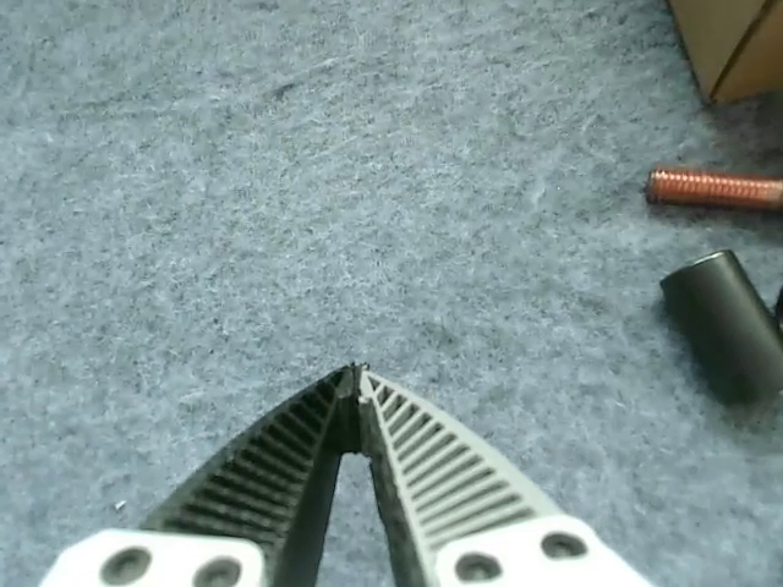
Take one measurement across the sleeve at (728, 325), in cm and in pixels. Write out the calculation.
Actual size ≈ 3.4 cm
Edge pixels: (693, 262), (770, 400)
Size in the image = √((770 − 693)² + (400 − 262)²) = 158 px
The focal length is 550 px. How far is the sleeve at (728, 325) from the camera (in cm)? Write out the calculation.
Distance = focal length × actual size ÷ size in the image = 550 × 3.4 ÷ 158 = 11.8 cm
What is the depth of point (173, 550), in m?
0.070
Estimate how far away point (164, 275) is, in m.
0.176
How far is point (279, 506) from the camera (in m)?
0.084
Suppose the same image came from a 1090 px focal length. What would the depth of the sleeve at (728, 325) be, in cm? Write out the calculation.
Distance = focal length × actual size ÷ size in the image = 1090 × 3.4 ÷ 158 = 23.5 cm
